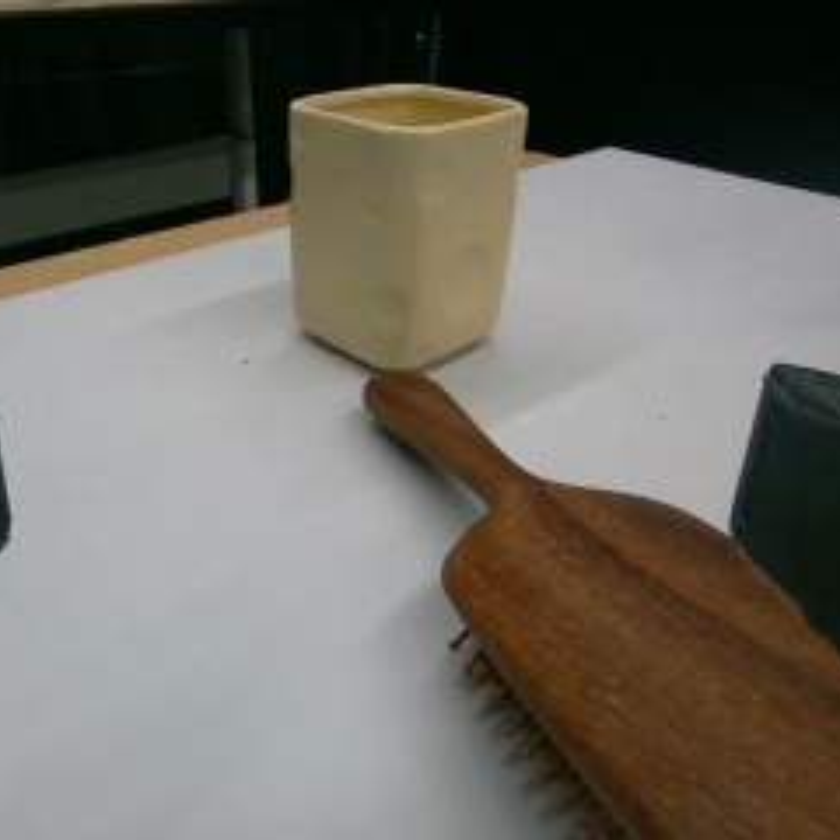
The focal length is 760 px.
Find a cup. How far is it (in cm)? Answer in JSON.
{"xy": [404, 218], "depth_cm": 30.5}
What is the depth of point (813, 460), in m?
0.08
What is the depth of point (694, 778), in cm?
15.0
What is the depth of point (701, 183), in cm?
61.3
